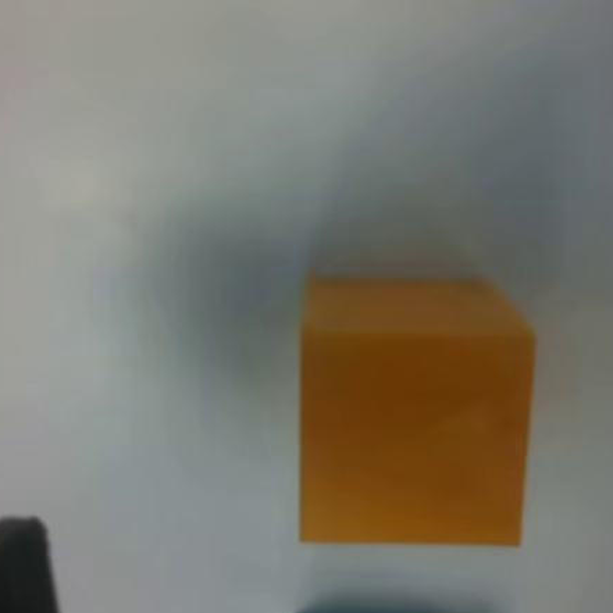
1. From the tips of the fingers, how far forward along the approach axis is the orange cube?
3.5 cm
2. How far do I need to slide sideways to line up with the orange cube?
right: 1.6 cm
